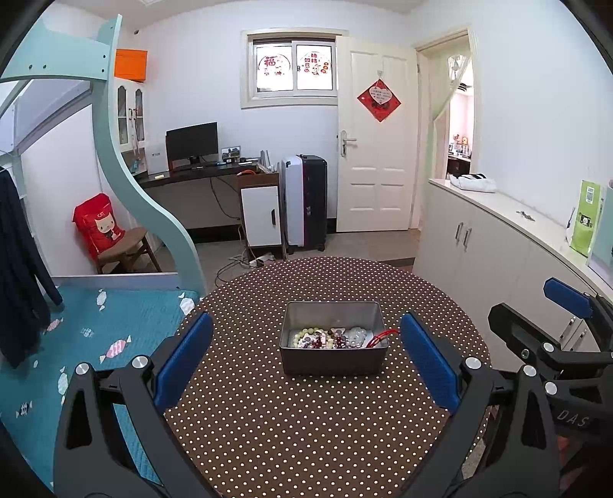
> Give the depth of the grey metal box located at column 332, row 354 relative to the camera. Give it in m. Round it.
0.3
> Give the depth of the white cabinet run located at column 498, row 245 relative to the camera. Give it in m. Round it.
0.8
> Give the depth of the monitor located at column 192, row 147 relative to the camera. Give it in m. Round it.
1.8
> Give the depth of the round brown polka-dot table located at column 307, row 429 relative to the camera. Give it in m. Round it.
0.2
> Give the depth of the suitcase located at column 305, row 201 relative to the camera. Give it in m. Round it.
1.9
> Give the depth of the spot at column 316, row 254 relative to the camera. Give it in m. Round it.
2.0
